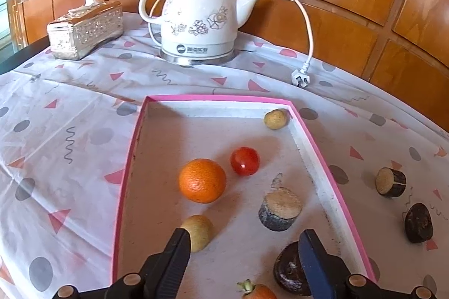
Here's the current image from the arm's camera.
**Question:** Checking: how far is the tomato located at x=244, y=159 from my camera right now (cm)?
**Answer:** 22.4 cm

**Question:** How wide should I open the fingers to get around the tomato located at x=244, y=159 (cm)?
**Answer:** 2.8 cm

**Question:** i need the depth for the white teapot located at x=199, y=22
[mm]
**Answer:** 336 mm

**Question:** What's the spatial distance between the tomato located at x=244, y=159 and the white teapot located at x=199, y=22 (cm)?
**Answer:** 27.5 cm

